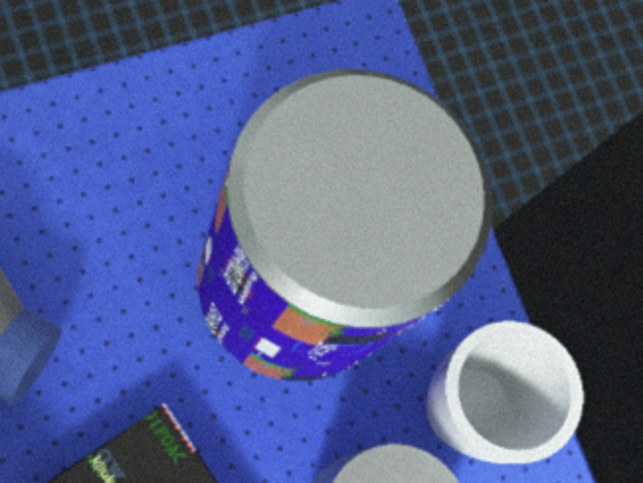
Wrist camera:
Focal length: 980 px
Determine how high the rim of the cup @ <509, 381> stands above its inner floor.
about 40 mm
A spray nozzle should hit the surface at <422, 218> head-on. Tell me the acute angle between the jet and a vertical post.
about 0 degrees
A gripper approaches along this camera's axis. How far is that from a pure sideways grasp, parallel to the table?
about 70 degrees
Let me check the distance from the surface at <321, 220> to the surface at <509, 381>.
about 135 mm
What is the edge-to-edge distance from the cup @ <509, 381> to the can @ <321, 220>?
about 19 mm
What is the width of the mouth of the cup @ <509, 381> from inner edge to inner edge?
about 39 mm
